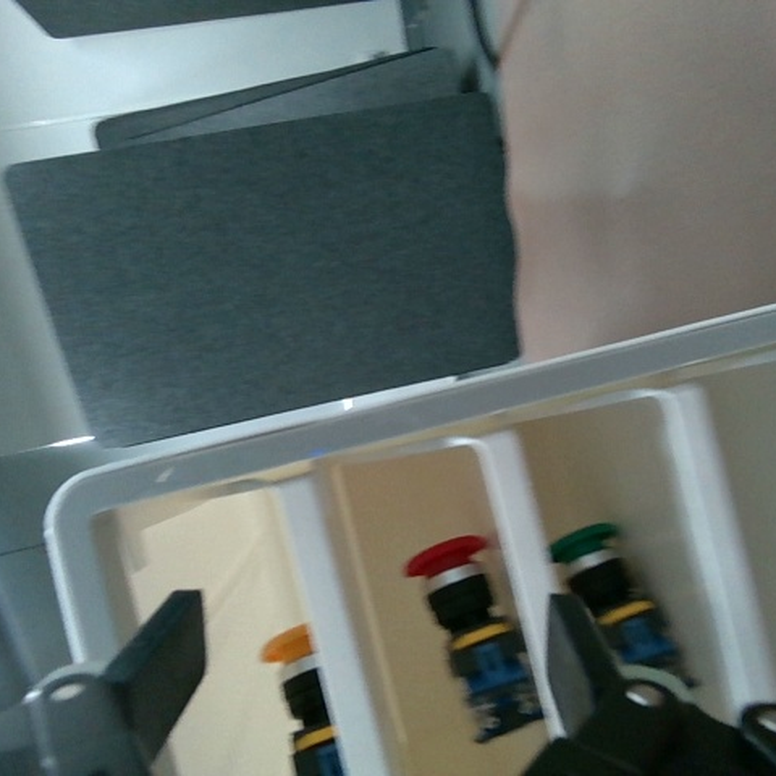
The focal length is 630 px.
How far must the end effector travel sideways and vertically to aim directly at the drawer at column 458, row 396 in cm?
Right 2.4 cm, up 5.8 cm

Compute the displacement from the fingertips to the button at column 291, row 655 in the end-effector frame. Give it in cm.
Left 3.9 cm, down 5.0 cm, forward 8.3 cm

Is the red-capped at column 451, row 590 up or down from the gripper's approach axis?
Down

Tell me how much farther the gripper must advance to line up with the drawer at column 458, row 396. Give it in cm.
4.1 cm

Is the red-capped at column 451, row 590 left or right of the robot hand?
Right

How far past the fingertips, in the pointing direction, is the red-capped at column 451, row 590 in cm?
9.9 cm

